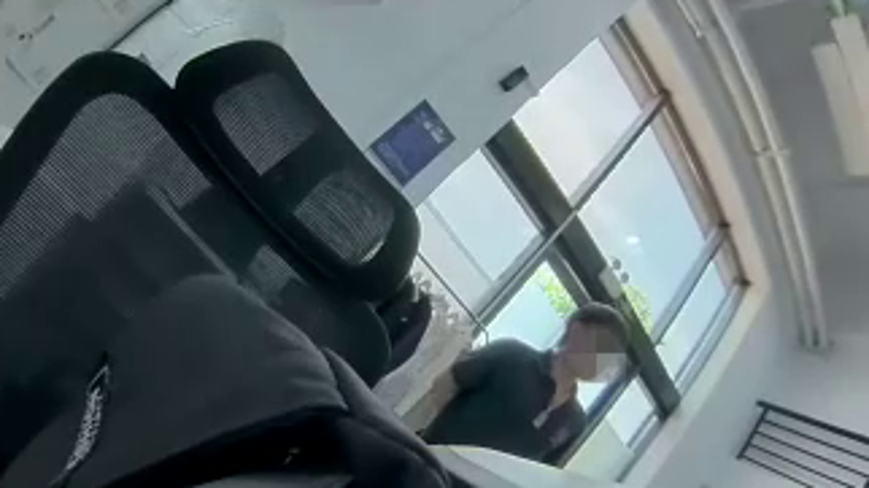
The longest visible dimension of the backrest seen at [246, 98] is 35.7 centimeters.
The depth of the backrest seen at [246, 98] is 44.7 centimeters.
